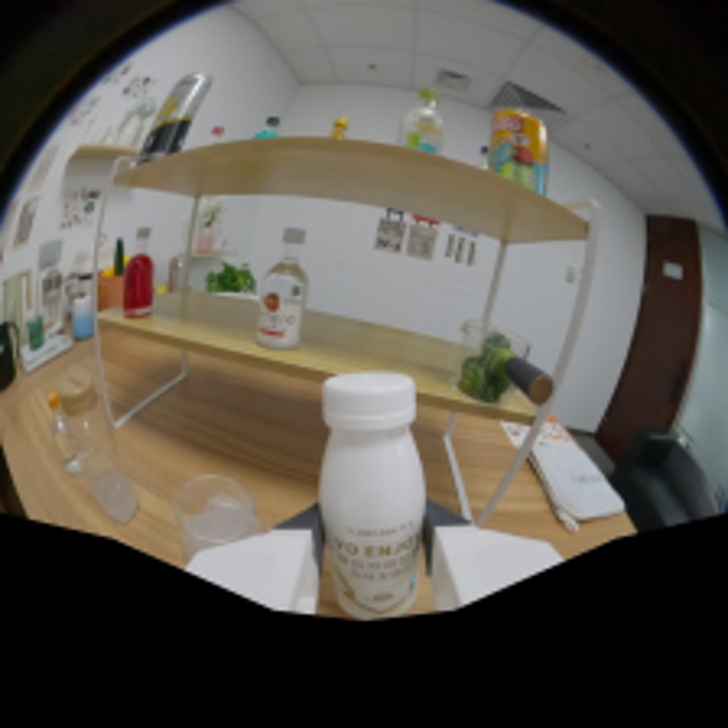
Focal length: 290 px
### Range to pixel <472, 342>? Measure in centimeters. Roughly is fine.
About 21 centimeters

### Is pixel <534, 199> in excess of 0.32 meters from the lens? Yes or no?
No

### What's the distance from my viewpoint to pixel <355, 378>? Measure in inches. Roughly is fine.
About 4 inches

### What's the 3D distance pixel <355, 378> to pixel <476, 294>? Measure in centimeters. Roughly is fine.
About 203 centimeters

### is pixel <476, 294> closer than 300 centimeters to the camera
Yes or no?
Yes

